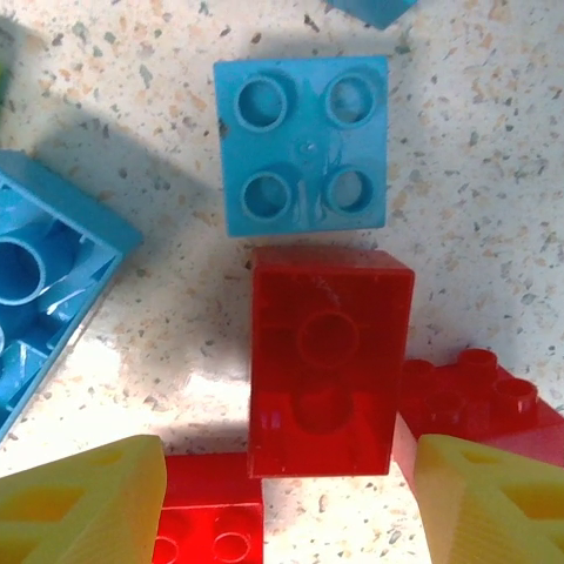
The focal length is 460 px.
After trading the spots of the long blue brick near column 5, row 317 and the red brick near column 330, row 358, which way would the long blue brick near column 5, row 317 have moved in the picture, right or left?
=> Right
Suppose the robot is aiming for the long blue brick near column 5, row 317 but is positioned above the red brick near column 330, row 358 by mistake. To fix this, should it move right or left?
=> Left
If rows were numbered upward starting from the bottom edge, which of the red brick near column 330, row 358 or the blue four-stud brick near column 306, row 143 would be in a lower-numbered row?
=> The red brick
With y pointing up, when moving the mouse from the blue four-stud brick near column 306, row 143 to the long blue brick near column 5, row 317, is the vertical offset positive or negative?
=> Negative
